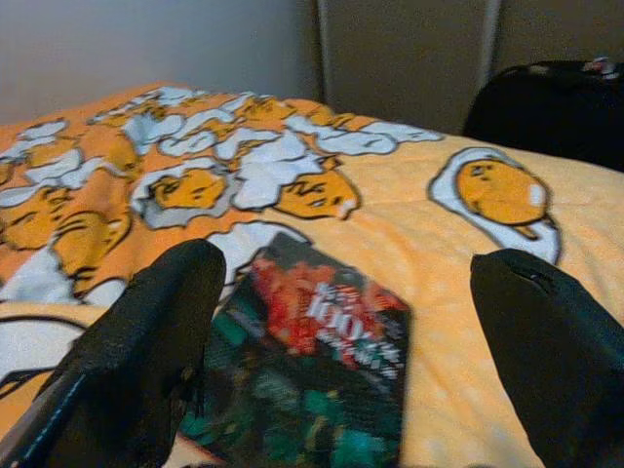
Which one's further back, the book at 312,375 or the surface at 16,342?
The surface at 16,342.
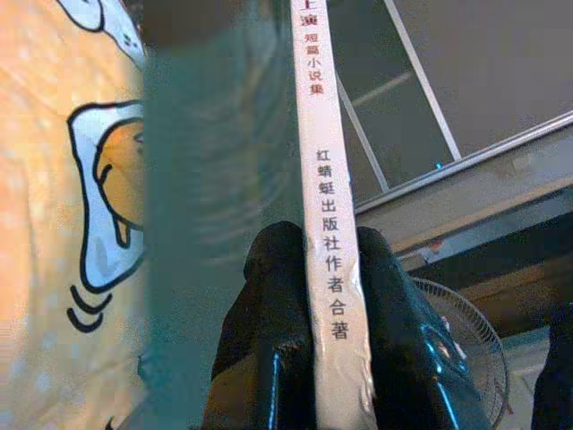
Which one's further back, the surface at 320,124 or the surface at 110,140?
The surface at 110,140.
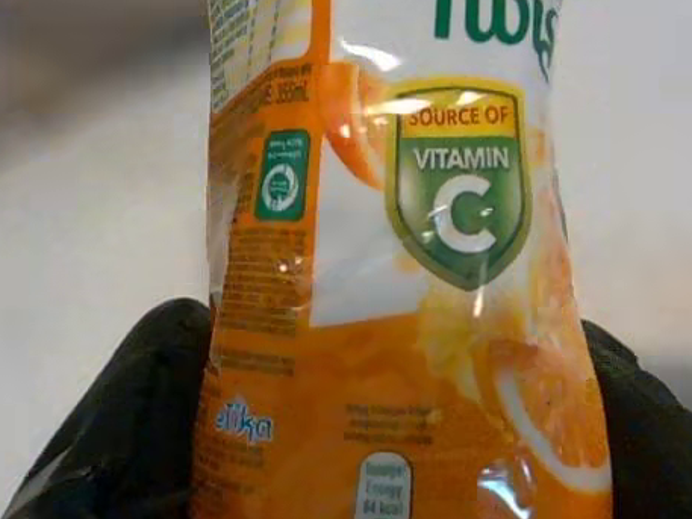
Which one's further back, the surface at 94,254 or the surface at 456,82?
The surface at 94,254.
